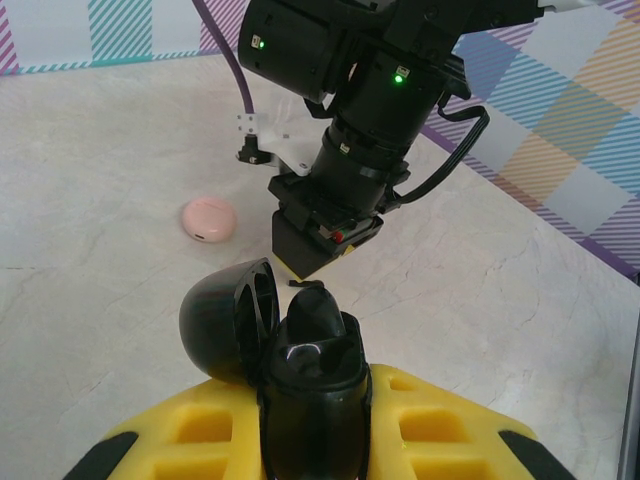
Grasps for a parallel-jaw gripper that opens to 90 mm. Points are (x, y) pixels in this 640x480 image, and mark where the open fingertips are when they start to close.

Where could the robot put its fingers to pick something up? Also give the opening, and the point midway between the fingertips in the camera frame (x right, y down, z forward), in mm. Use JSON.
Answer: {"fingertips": [[170, 218], [245, 231]], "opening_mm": 70, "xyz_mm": [-100, -16, 373]}

